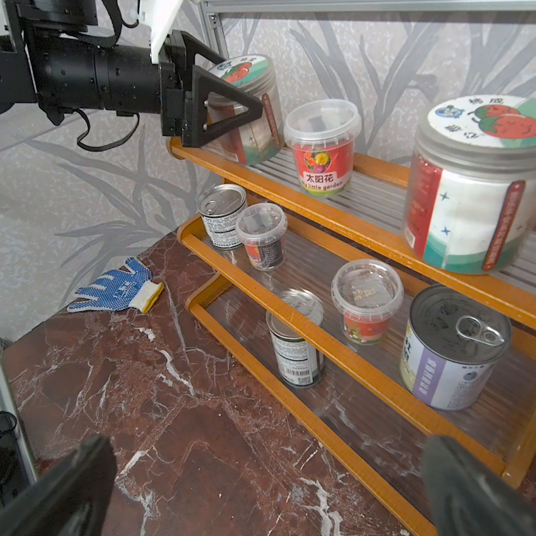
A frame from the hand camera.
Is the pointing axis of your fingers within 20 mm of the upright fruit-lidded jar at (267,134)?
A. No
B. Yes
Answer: A
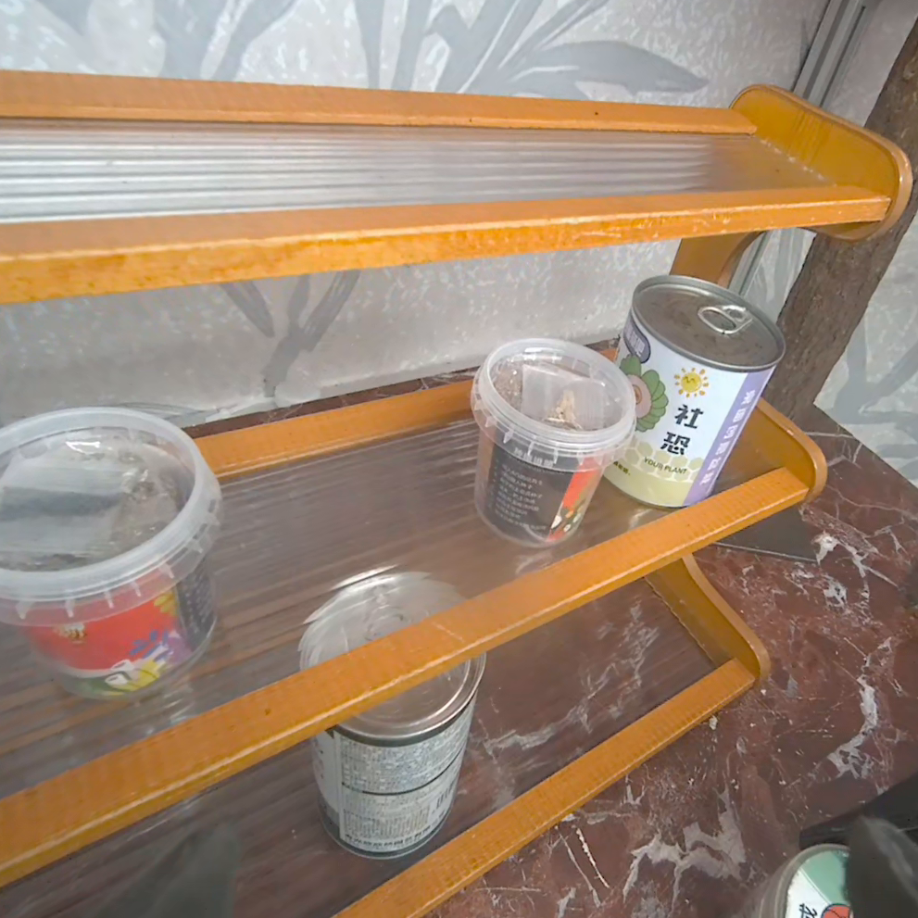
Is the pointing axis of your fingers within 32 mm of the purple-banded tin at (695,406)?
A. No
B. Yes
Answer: A
